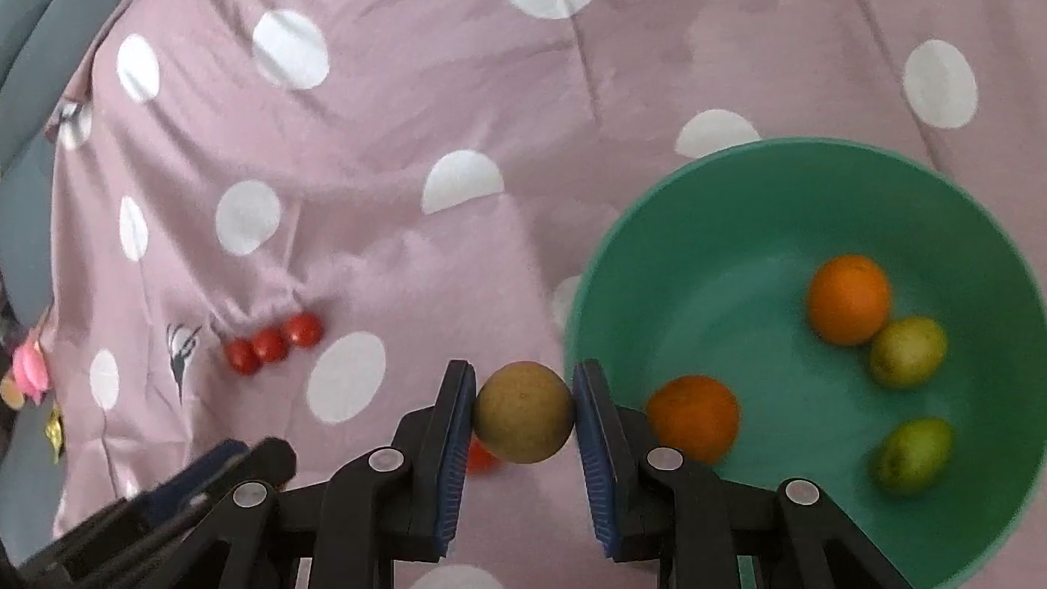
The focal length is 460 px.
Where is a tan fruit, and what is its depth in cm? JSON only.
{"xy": [525, 404], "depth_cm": 10.2}
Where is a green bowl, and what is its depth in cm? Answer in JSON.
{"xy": [699, 279], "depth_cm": 22.7}
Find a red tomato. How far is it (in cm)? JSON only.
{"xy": [305, 330], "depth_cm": 31.0}
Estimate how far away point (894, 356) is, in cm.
15.1
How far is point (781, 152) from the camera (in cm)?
19.2
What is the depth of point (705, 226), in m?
0.21
